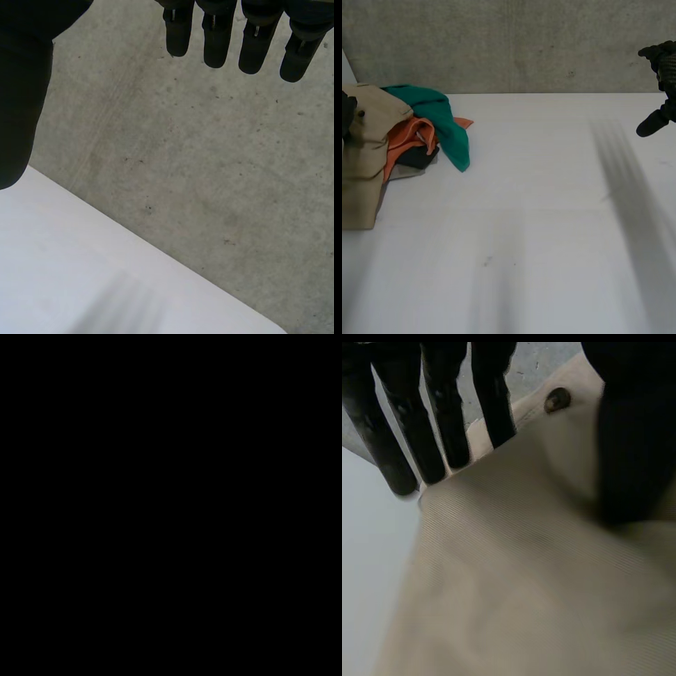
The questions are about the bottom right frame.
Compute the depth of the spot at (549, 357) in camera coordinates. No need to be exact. 49 cm
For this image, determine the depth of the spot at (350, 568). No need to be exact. 44 cm
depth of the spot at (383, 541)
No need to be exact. 48 cm
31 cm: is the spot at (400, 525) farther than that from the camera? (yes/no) yes
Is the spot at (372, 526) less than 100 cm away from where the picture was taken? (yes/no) yes
